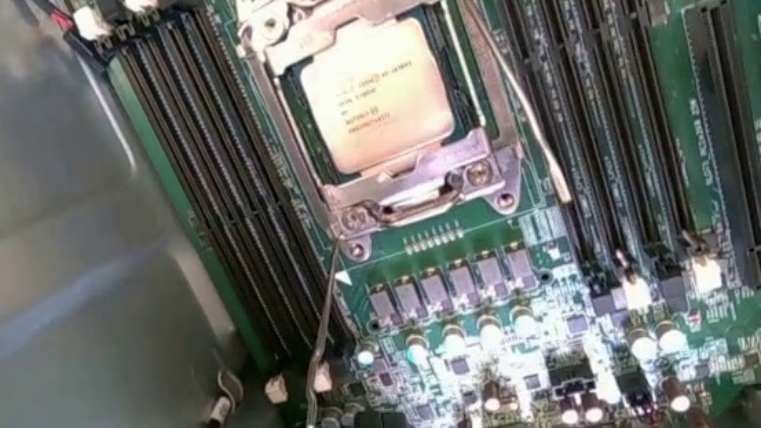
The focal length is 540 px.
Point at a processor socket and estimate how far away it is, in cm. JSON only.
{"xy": [372, 75], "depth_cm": 17.5}
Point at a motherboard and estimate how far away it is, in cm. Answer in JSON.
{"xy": [502, 146], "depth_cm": 18.1}
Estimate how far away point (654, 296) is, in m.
0.190
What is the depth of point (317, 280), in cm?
21.2
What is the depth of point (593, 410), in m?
0.200
